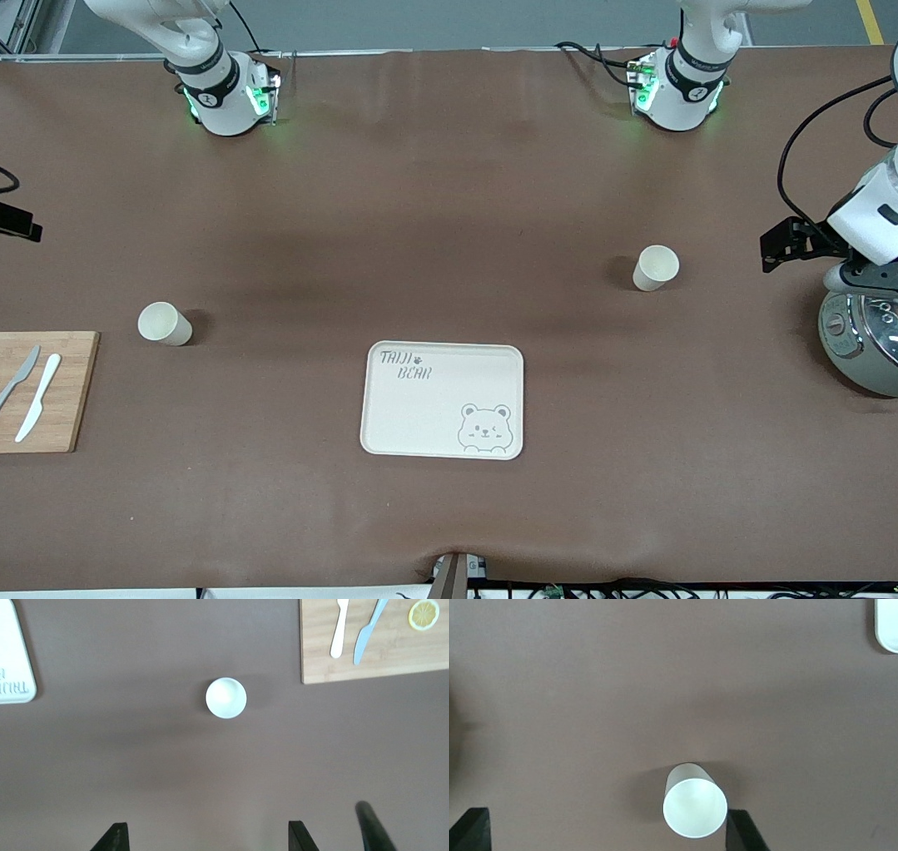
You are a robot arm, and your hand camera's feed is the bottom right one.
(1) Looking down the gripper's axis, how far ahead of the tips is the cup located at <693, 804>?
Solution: Approximately 0.308 meters.
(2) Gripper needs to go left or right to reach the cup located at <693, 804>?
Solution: Right.
